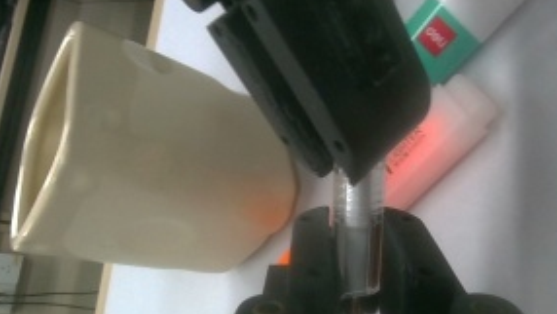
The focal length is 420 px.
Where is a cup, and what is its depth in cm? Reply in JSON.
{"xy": [145, 158], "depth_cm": 15.7}
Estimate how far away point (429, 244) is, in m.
0.088
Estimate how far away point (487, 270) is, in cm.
13.9
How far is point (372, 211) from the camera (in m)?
0.090
